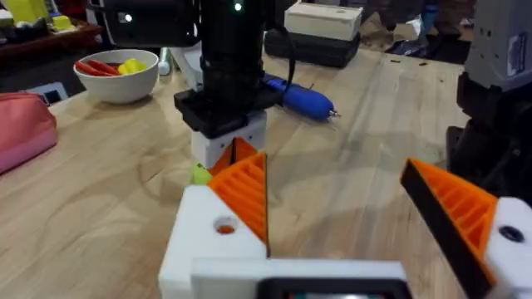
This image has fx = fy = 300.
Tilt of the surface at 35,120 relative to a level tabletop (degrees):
73°
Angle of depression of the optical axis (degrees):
36°
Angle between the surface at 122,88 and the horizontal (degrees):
71°
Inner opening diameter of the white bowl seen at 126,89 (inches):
5.6 in
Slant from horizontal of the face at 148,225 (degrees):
0°
